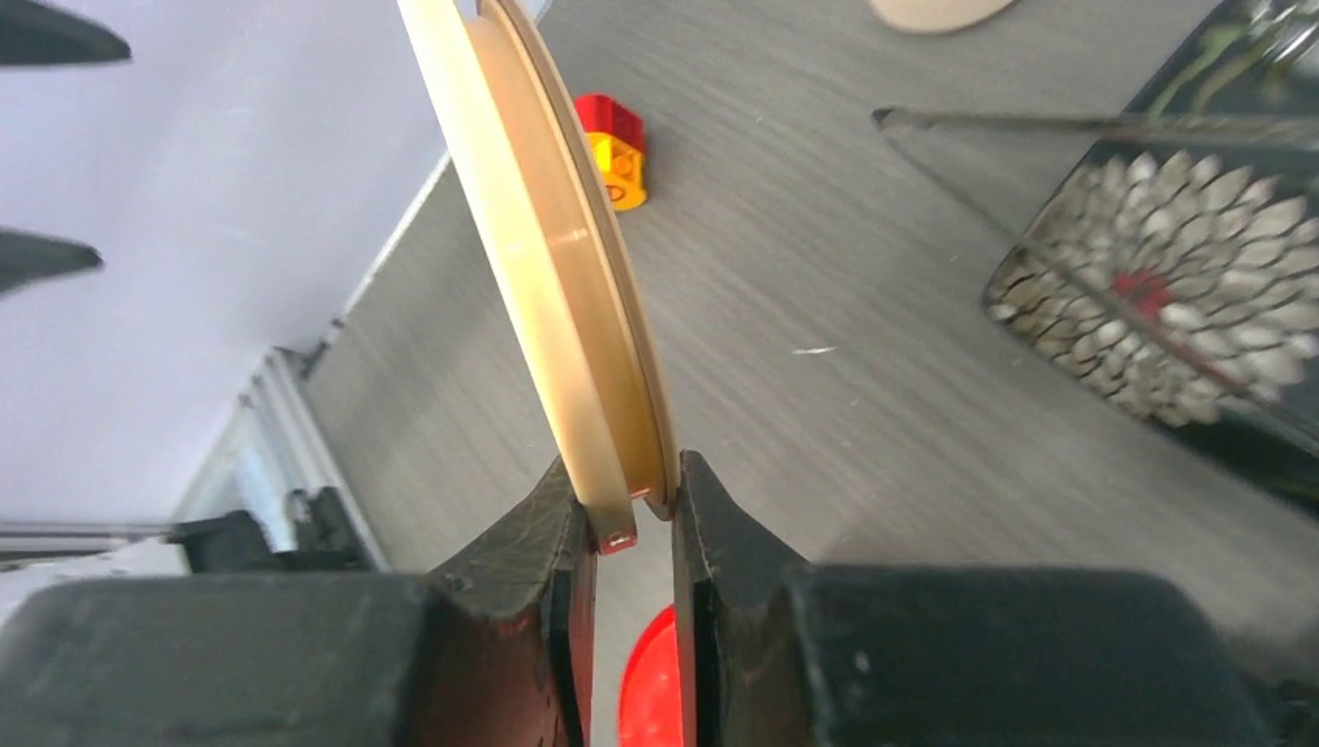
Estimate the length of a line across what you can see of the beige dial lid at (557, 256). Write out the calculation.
Actual size ≈ 2.0 cm
Endpoints: (496, 279), (620, 234)
Size in pixels = sqrt((620 - 496)^2 + (279 - 234)^2) = 132 px
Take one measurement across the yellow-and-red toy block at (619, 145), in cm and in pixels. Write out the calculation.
Actual size ≈ 8.2 cm
Endpoints: (601, 94), (641, 203)
Size in pixels = sqrt((641 - 601)^2 + (203 - 94)^2) = 116 px
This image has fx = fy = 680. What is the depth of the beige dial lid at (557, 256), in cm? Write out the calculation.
Depth = focal length * actual size / size in pixels = 680 * 2.0 / 132 = 10.3 cm
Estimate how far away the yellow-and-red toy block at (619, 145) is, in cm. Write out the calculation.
Depth = focal length * actual size / size in pixels = 680 * 8.2 / 116 = 48.1 cm
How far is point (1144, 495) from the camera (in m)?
0.314
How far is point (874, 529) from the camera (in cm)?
37.7
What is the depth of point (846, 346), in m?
0.407
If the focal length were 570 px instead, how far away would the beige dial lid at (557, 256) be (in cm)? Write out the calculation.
Depth = focal length * actual size / size in pixels = 570 * 2.0 / 132 = 8.6 cm
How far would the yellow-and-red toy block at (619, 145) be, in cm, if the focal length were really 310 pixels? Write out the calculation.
Depth = focal length * actual size / size in pixels = 310 * 8.2 / 116 = 21.9 cm
